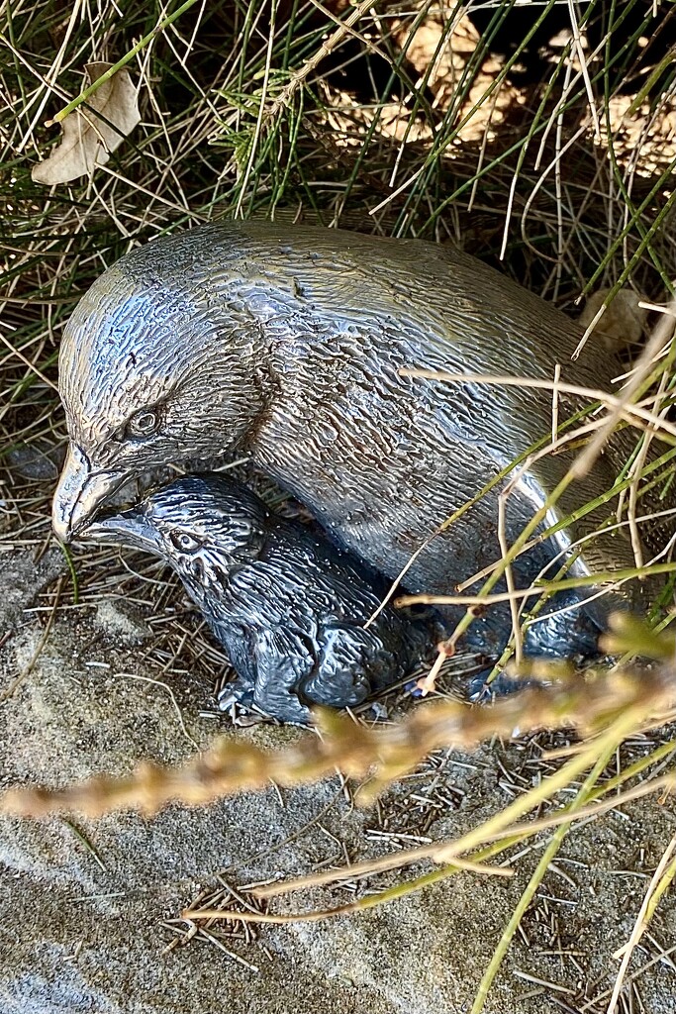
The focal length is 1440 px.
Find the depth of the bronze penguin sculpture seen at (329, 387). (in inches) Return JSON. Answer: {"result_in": 23.8}
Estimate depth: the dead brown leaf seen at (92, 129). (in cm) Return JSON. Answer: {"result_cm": 67.1}
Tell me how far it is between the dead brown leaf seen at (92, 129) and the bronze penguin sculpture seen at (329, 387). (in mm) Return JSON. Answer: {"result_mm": 180}
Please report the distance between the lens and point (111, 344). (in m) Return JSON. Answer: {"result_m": 0.589}
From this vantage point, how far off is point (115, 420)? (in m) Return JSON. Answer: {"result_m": 0.594}
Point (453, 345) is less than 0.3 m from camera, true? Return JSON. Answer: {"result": false}
